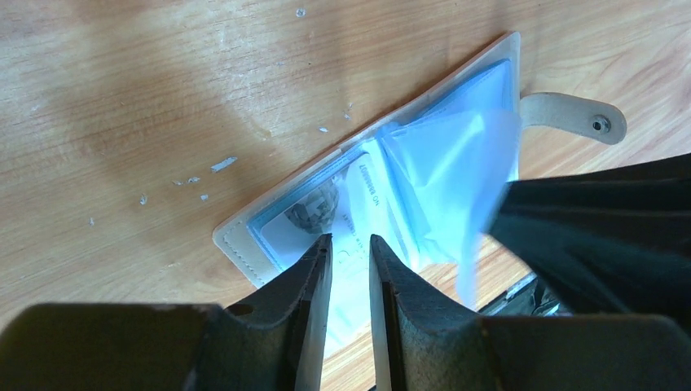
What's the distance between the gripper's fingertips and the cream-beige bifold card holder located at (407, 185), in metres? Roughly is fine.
0.04 metres
